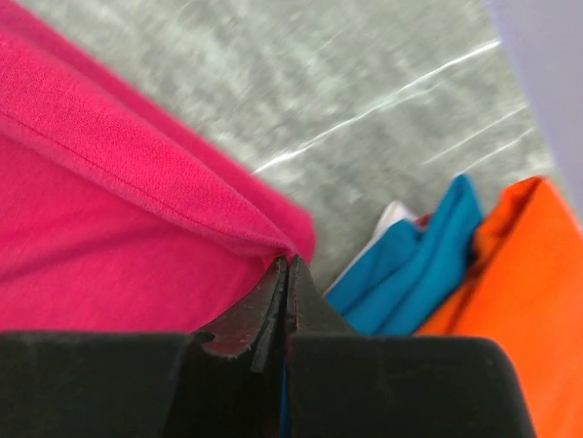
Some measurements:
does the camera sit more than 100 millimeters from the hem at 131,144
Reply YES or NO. YES
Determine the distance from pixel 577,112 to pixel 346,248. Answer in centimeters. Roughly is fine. About 17 centimeters apart.
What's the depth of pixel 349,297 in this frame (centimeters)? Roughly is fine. It's roughly 16 centimeters from the lens.
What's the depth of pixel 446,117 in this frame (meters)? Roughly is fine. Somewhere near 0.22 meters.
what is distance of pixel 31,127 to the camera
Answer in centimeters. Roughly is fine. 13 centimeters or so.
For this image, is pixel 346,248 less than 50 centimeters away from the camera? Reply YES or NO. YES
